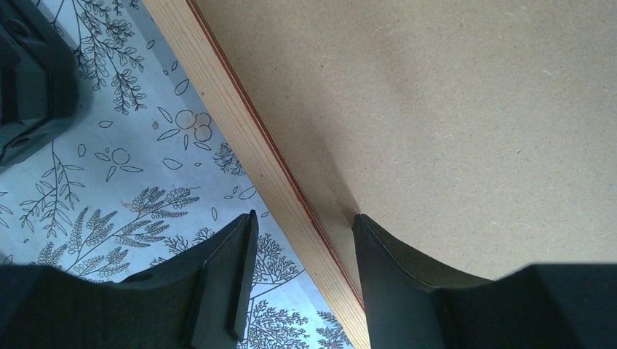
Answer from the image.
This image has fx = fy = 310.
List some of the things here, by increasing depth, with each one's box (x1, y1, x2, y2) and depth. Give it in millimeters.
dark green plastic object: [0, 0, 79, 173], 104 mm
brown wooden board: [144, 0, 370, 349], 117 mm

